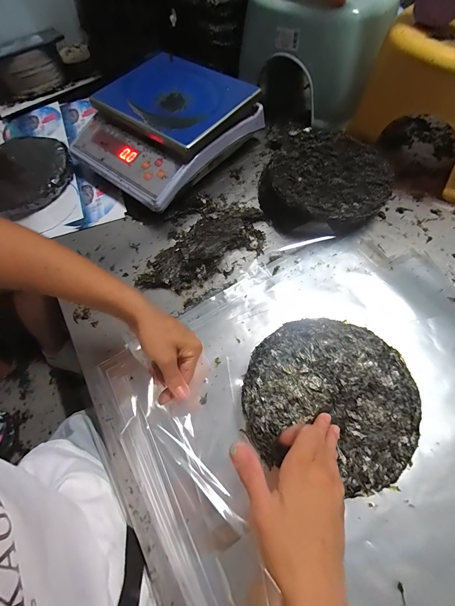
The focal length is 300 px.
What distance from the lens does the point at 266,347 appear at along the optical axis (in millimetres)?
398

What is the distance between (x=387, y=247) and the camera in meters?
0.503

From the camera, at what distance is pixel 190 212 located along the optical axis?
56.6cm

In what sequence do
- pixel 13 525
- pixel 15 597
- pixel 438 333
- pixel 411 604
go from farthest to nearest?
pixel 438 333 > pixel 411 604 > pixel 13 525 > pixel 15 597

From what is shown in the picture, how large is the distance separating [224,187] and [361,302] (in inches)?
13.56

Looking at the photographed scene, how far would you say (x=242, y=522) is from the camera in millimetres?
339

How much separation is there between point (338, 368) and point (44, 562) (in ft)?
1.122

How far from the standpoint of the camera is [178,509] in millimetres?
353

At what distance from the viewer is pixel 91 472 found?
394 mm

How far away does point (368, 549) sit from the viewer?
319 mm

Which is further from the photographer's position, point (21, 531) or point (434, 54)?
point (434, 54)

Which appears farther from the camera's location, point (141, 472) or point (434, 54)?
point (434, 54)

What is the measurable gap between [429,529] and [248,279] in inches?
14.93

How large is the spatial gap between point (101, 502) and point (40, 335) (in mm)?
645

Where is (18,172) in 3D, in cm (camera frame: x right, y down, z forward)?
(-44.2, -27.5, 62.4)

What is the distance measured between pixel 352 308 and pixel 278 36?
0.521m

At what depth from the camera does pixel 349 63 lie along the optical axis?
555 mm

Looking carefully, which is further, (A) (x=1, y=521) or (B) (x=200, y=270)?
(B) (x=200, y=270)

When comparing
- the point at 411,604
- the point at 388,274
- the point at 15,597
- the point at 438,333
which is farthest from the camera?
the point at 388,274

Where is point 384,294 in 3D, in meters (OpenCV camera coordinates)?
(0.245, -0.013, 0.461)

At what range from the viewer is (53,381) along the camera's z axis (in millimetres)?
1065

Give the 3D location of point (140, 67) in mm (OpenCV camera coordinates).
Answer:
(-176, -475, 594)

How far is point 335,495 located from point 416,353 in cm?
25.0
